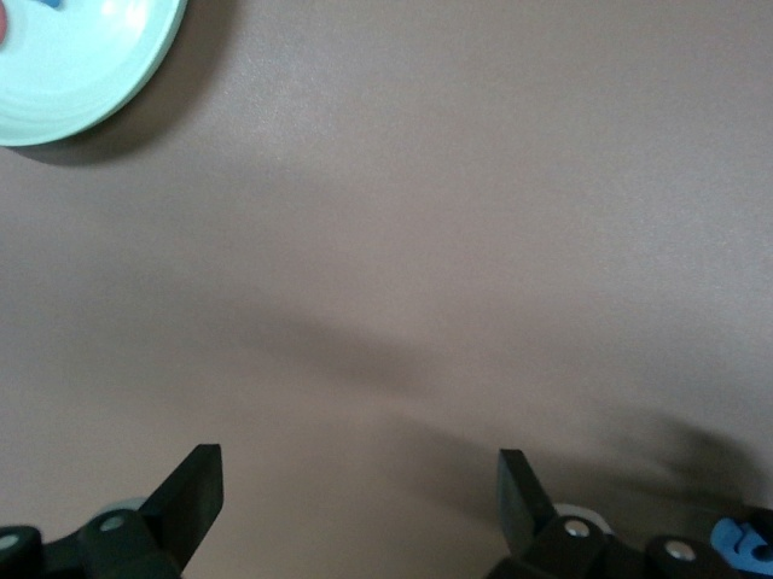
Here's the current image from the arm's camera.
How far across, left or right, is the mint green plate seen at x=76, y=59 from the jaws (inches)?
left 5.8 inches
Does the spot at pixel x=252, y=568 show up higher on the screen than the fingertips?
no
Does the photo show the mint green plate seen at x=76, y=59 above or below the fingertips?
above
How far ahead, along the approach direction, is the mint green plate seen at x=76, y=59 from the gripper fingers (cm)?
8.5 centimeters
